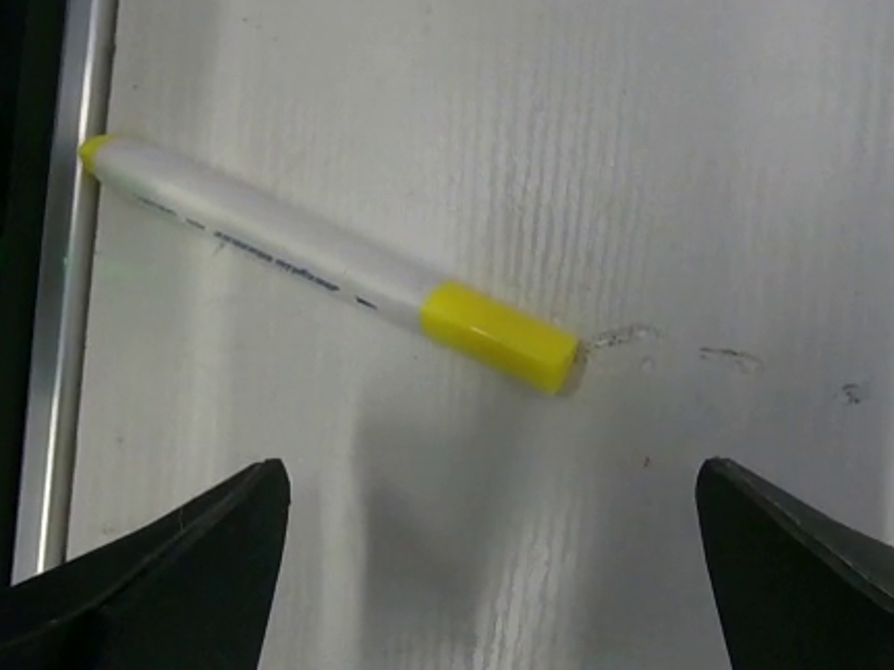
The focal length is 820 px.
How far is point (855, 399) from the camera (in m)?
0.150
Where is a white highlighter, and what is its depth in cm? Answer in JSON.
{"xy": [276, 233], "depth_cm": 17.8}
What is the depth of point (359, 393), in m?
0.175
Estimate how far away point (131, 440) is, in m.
0.188
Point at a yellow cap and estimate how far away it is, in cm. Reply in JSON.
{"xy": [469, 322], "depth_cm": 16.0}
